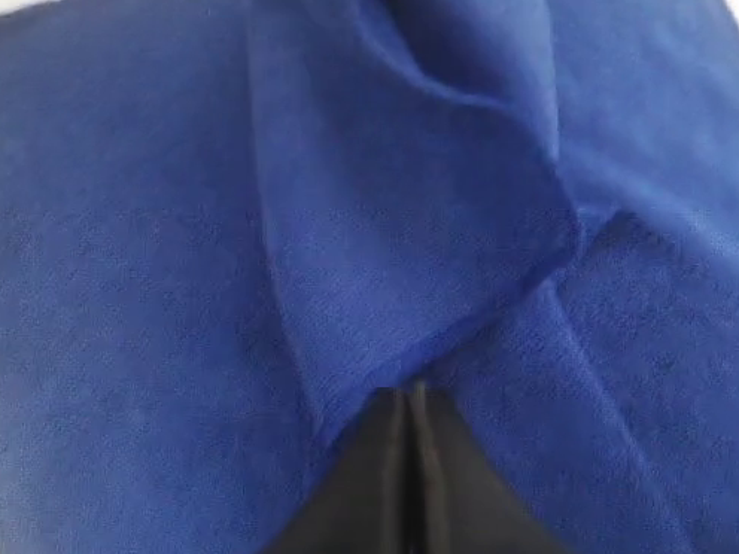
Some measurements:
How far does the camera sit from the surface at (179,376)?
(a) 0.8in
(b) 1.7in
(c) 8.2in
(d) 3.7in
c

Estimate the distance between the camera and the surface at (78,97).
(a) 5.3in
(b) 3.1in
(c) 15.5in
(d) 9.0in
d

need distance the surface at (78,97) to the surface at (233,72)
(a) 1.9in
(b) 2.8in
a

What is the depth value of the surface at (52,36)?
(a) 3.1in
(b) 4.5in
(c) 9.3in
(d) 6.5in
c

